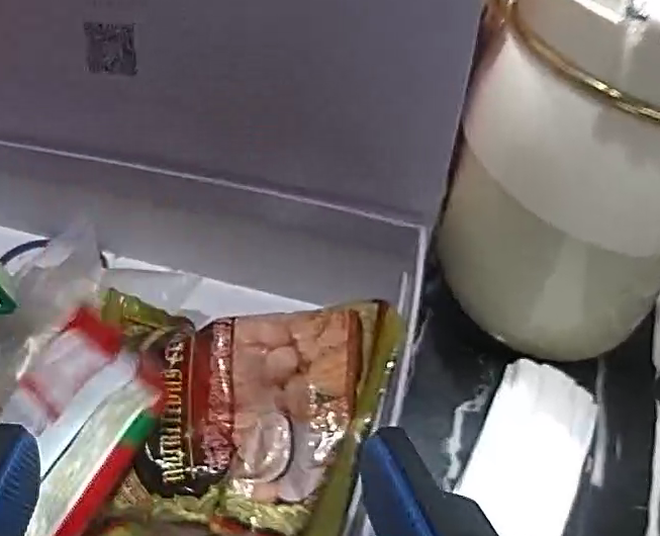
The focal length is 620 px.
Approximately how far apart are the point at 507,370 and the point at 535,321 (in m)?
0.02

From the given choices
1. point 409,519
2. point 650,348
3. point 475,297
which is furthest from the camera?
point 650,348

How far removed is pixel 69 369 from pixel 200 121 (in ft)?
0.30

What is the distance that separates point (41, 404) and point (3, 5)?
0.444ft

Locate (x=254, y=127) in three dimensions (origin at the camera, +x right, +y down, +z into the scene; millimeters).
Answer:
(-23, -45, 194)

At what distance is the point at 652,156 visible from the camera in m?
0.16

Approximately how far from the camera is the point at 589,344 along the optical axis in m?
0.22

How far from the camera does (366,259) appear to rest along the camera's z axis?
8.68 inches

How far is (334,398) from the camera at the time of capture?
0.503ft

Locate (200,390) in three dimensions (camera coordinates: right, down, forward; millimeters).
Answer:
(-32, 31, 153)

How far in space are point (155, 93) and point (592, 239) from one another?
14.7 cm

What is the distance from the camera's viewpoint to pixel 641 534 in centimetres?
19.8

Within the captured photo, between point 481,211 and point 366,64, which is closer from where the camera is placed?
point 366,64

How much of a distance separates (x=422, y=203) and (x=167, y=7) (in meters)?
0.10

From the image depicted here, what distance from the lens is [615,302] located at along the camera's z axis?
204mm

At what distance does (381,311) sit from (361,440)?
0.118 ft

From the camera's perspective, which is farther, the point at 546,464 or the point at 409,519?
the point at 546,464

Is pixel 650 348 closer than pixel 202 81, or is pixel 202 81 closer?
pixel 202 81

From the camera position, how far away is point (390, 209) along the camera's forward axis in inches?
8.05

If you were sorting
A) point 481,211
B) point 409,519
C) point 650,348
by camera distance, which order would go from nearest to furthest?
point 409,519 → point 481,211 → point 650,348

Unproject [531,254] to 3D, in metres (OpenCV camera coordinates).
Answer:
(0.067, -0.004, 0.198)

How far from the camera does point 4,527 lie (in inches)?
3.46

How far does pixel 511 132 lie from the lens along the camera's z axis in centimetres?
18.0
